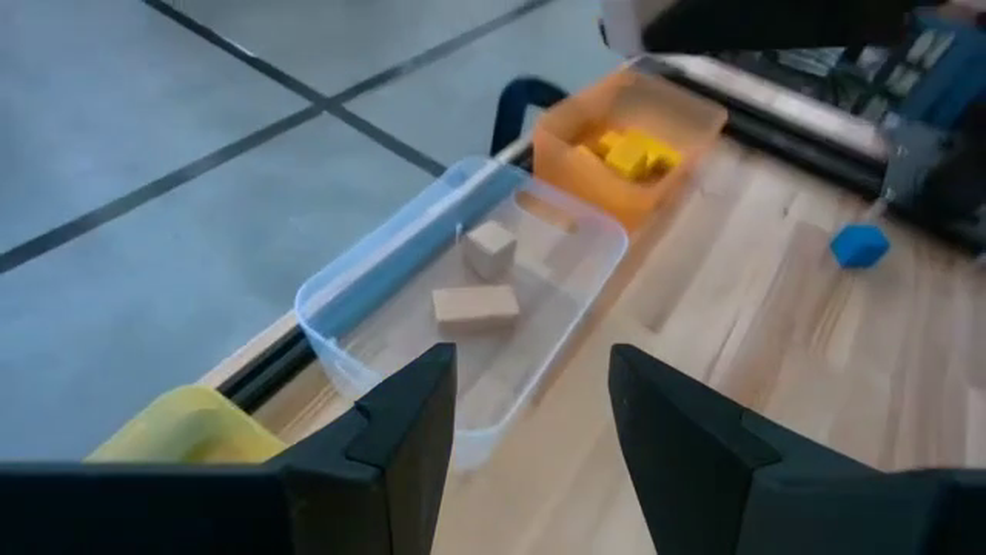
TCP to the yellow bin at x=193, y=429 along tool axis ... 5.0 inches
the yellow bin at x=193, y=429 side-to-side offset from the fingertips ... Left by 6.9 inches
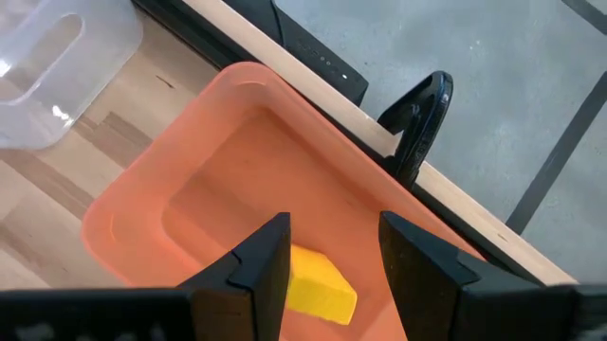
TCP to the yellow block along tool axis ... 0.3 inches
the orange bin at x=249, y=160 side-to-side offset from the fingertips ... Left by 2.1 inches
